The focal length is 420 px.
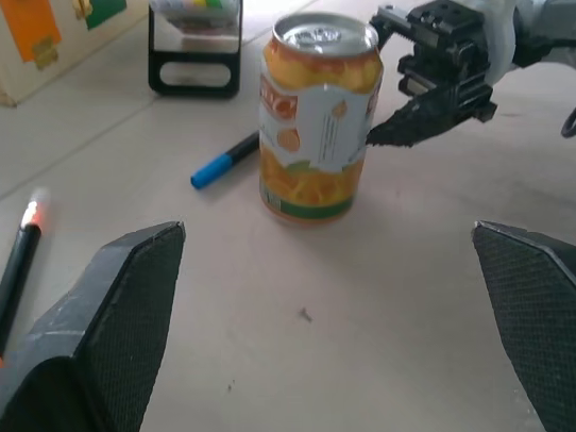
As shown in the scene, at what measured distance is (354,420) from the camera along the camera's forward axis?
0.569 feet

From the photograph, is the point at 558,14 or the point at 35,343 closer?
the point at 35,343

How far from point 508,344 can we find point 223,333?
139mm

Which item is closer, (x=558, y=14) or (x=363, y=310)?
(x=363, y=310)

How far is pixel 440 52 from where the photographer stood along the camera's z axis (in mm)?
257

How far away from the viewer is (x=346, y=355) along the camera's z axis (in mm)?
195

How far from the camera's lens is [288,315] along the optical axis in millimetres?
210

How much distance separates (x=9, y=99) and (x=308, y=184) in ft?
0.87

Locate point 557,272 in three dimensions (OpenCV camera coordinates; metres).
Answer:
(0.046, 0.010, 0.070)

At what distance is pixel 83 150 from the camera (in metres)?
0.30

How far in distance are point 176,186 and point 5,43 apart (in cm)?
18.7

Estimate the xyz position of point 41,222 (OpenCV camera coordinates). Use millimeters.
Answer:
(-145, 4, 245)

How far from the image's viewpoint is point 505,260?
8.8cm

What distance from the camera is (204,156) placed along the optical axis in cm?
30.3

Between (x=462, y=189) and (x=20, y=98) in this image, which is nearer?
(x=462, y=189)

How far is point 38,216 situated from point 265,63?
0.527 ft

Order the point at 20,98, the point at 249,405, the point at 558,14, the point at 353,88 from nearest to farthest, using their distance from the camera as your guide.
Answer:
the point at 249,405, the point at 353,88, the point at 558,14, the point at 20,98

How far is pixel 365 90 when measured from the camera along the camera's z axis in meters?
0.21

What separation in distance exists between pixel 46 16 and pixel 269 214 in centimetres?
26.9

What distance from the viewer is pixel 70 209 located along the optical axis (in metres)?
0.26

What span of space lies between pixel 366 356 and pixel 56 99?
0.32m

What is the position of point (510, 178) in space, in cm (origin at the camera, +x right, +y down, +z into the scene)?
(16.1, -2.7, 30.1)

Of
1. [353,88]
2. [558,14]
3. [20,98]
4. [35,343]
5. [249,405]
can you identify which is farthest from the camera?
[20,98]
